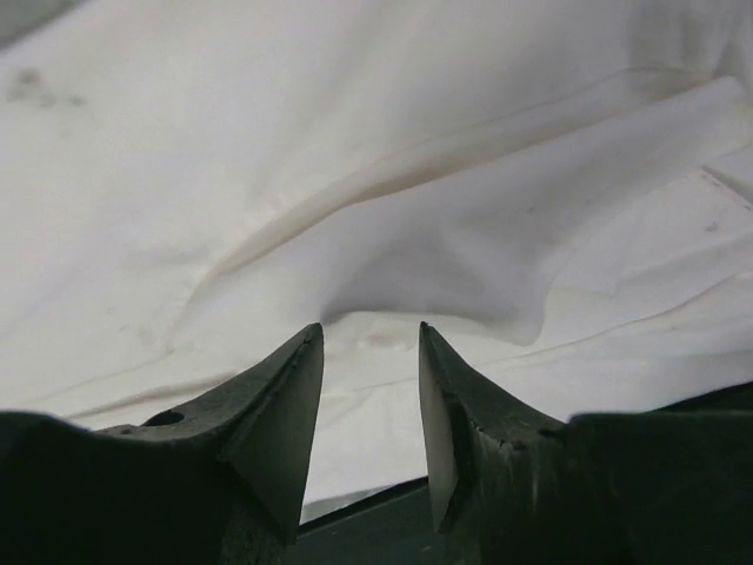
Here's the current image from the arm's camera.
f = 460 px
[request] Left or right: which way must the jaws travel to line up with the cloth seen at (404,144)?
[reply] Right.
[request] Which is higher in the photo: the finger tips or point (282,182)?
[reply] Point (282,182).
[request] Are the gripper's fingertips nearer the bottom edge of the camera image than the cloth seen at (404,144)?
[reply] Yes.
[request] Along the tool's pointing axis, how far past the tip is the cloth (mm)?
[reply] 67 millimetres.
